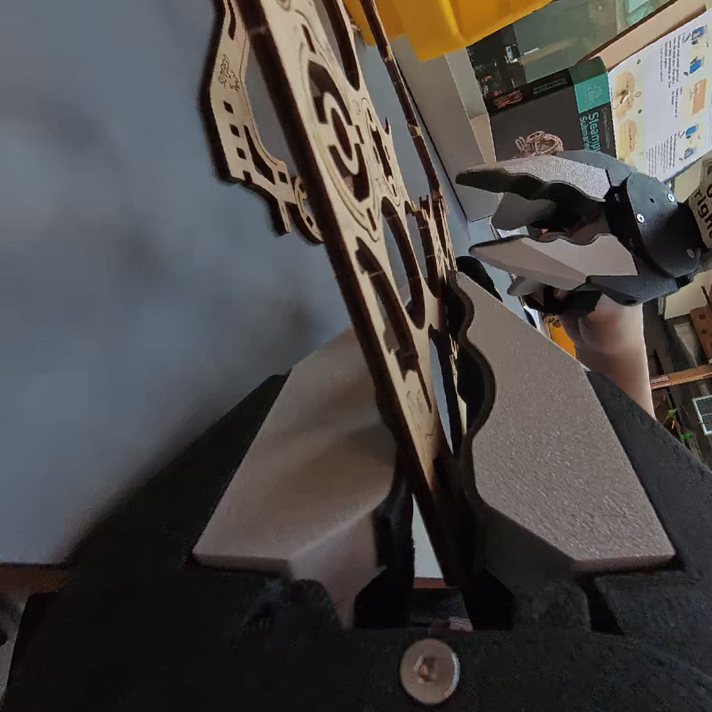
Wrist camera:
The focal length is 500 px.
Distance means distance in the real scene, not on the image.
The distance of point (658, 76) from point (135, 252) is about 0.83 m.
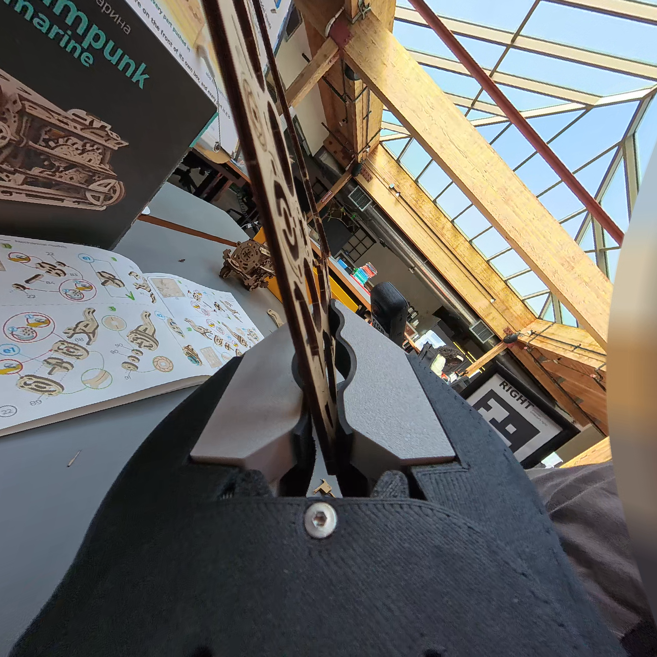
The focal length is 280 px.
The distance of point (448, 57) from point (359, 416) is about 6.62 m.
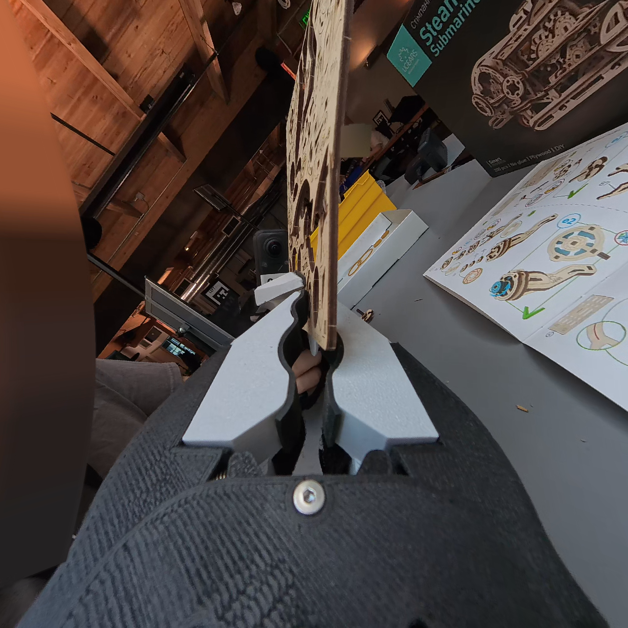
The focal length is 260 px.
The distance of point (184, 58) from point (524, 186) is about 4.96 m.
